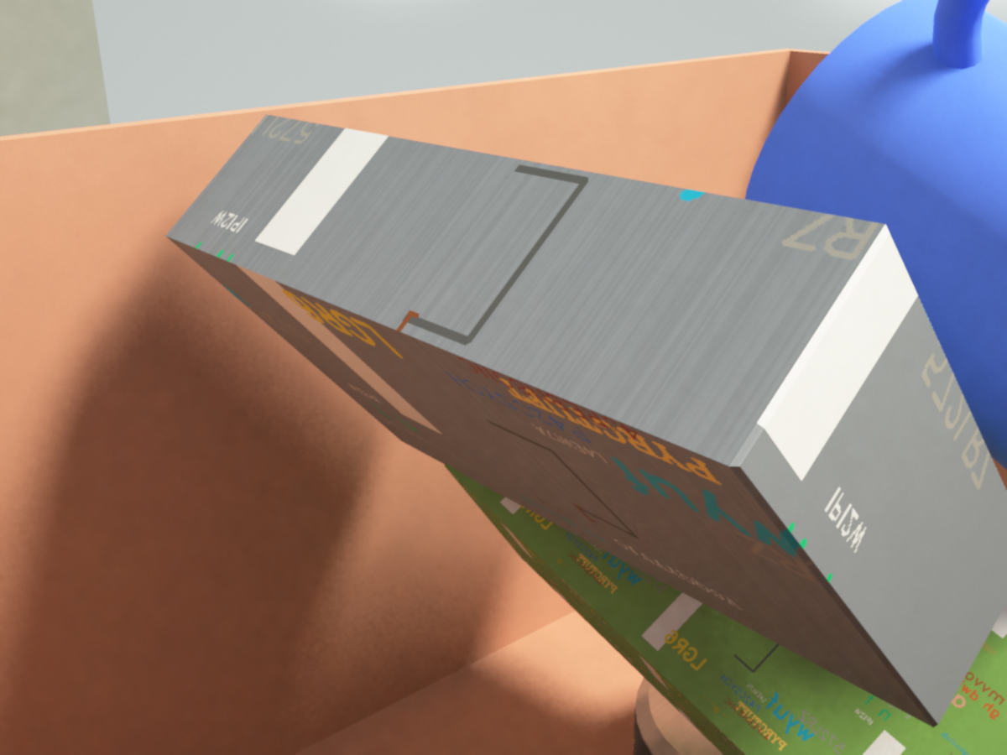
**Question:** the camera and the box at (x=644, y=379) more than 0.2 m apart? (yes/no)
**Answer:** No

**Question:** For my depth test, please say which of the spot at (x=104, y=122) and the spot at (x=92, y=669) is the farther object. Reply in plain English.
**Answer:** Probably the spot at (x=104, y=122).

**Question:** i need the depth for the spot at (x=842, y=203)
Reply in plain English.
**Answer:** Estimated at 0.242 m.

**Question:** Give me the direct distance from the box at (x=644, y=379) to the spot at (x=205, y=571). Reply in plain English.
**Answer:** It's about 0.216 m.

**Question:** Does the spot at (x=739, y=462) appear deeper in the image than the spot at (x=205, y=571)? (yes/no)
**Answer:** No

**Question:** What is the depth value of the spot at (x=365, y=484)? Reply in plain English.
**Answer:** Maybe 0.358 m.

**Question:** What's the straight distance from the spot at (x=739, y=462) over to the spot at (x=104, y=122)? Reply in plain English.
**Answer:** Around 5.543 m, point to point.

